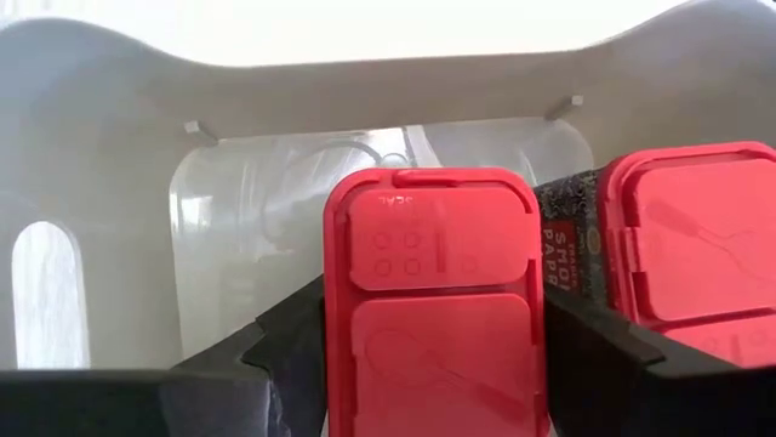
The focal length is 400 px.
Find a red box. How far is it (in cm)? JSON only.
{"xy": [433, 318], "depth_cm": 8.1}
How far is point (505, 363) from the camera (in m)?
0.081
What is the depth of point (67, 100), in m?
0.092
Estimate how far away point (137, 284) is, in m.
0.136
